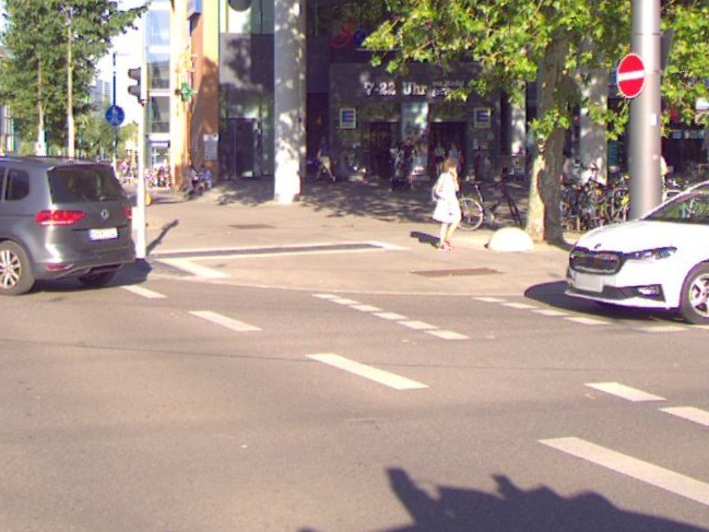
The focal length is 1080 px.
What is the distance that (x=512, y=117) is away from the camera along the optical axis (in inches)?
1937

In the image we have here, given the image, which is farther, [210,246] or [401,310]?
[210,246]

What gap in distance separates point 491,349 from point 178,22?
1835 inches

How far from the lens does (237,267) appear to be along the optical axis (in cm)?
1569

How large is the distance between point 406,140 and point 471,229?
19686 mm

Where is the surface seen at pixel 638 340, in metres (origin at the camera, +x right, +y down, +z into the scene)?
(2.39, 0.59, 9.66)

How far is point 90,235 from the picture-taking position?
12.6 meters

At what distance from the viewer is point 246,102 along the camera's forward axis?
4688 centimetres

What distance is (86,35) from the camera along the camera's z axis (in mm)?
24367

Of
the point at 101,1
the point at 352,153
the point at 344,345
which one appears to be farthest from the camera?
the point at 352,153

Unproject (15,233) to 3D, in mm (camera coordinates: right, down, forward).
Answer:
(-4072, -367, 12698)

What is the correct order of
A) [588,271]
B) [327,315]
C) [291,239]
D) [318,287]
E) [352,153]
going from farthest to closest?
[352,153] → [291,239] → [318,287] → [588,271] → [327,315]

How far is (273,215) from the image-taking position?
26038mm

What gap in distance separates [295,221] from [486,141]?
70.3ft

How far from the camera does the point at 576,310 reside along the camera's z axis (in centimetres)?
1160

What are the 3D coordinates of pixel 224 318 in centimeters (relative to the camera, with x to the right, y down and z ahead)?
(-125, 48, 1035)

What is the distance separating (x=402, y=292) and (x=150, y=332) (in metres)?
4.49

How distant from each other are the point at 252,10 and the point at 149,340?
3942 centimetres

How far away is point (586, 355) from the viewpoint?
344 inches

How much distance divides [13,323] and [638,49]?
9824mm

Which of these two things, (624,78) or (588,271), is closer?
(588,271)

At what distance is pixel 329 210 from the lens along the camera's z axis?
27977mm

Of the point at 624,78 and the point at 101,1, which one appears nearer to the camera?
the point at 624,78
